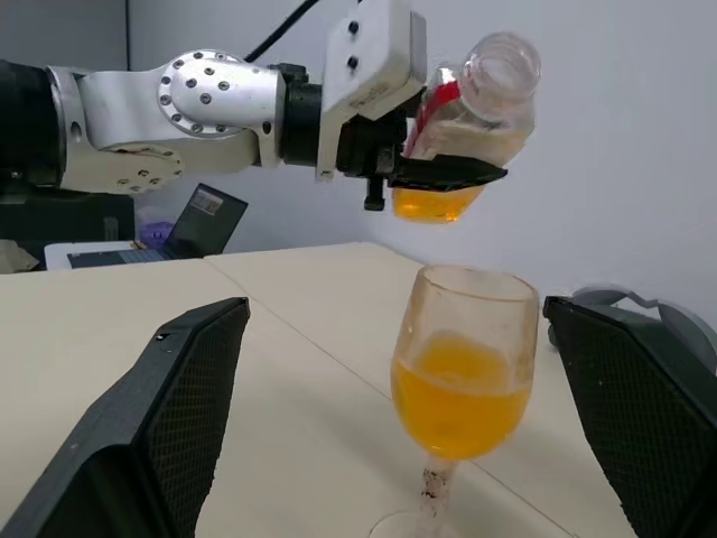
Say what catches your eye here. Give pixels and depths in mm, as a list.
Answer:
- orange drink (458, 407): 188 mm

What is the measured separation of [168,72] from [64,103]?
51 millimetres

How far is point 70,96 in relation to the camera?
210 mm

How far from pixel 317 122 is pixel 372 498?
0.234 metres

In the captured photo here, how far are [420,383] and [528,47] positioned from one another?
0.542ft

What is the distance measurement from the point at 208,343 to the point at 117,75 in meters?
0.201

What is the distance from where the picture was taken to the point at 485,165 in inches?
9.75

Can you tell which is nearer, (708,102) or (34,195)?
(34,195)

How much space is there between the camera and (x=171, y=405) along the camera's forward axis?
0.064 meters

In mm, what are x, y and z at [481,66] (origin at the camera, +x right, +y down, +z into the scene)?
(60, -95, 205)

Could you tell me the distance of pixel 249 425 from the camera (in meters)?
0.341

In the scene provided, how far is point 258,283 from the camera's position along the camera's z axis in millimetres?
632

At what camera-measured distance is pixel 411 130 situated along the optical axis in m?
0.251

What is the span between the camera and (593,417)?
8.3cm

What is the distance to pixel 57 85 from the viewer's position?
20.9cm

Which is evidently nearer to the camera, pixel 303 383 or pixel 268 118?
pixel 268 118

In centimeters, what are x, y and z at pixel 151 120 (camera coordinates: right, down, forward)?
(-10.0, -7.4, 21.9)

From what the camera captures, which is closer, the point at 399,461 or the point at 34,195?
the point at 34,195
